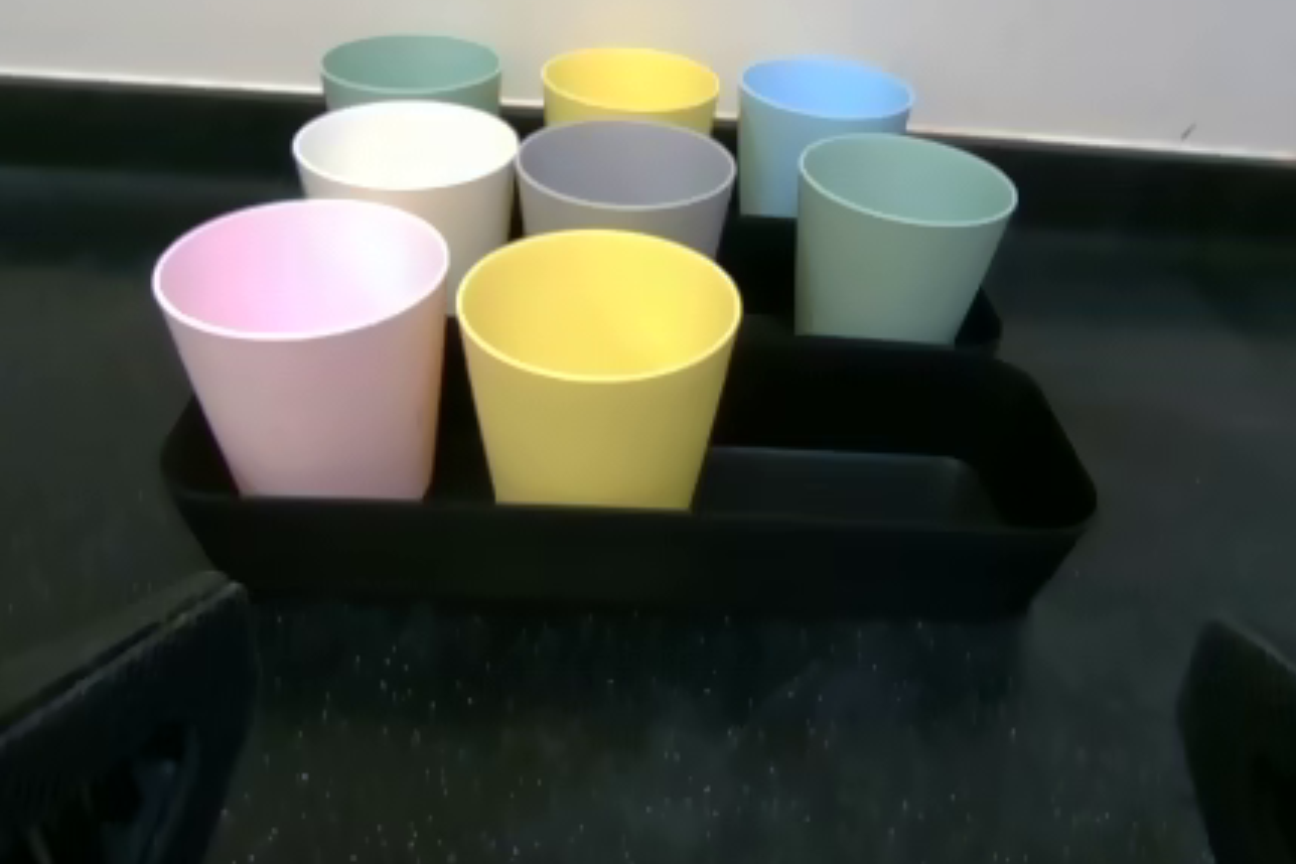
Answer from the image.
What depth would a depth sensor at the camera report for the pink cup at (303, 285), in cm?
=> 29.7 cm
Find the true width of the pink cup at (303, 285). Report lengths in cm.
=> 6.8 cm
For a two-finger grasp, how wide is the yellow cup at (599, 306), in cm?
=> 6.9 cm
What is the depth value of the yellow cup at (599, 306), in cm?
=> 31.0 cm
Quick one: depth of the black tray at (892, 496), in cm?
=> 34.7 cm
